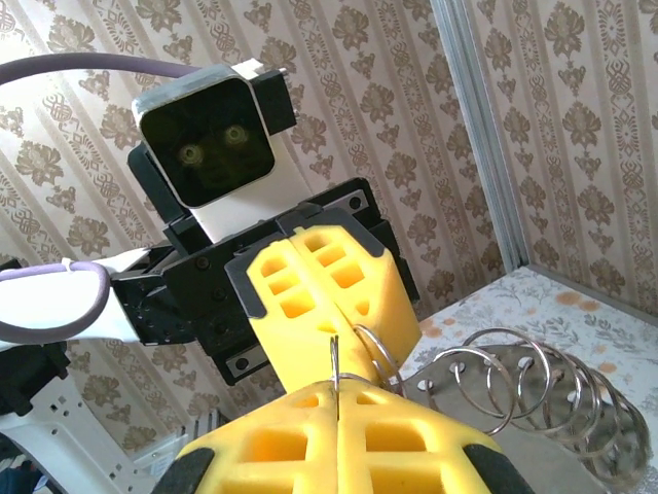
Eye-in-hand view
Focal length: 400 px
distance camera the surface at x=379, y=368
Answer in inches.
4.1 inches.
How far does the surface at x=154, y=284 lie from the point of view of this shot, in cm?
That's 26.8 centimetres.
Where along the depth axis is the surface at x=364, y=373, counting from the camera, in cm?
It's about 10.3 centimetres away.
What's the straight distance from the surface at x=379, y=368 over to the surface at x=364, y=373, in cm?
Estimated: 0.5 centimetres.
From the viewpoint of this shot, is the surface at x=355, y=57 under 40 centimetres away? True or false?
false
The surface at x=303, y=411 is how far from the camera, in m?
Its depth is about 0.075 metres.
